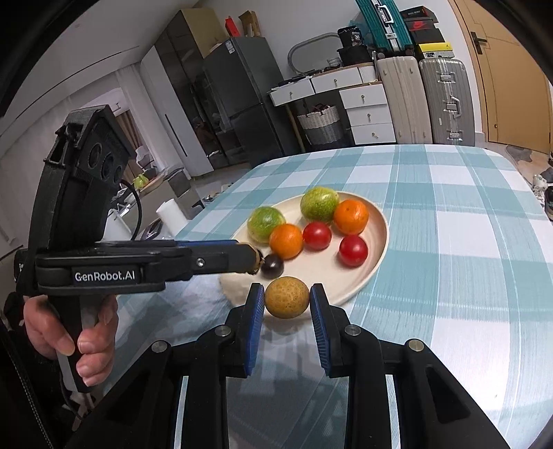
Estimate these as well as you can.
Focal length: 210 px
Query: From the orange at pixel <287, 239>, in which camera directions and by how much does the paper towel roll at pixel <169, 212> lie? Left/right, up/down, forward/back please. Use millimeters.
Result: Left: 371 millimeters / up: 84 millimeters / forward: 369 millimeters
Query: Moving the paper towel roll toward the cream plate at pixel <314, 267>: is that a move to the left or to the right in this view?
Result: Right
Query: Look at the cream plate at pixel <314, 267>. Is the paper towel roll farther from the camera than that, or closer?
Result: Farther
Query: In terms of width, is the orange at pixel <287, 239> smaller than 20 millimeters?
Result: No
